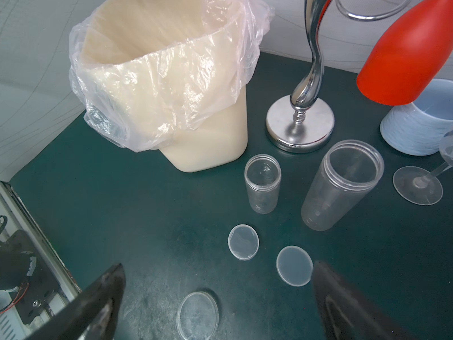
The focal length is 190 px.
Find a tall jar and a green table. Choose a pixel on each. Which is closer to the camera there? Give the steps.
Tall jar: pixel (341, 186), depth ≈ 21.2 cm
Green table: pixel (143, 205), depth ≈ 42.5 cm
Comparison: 21.2 < 42.5
Answer: tall jar
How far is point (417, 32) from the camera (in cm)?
23.1
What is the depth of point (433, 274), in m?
0.280
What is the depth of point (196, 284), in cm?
33.3
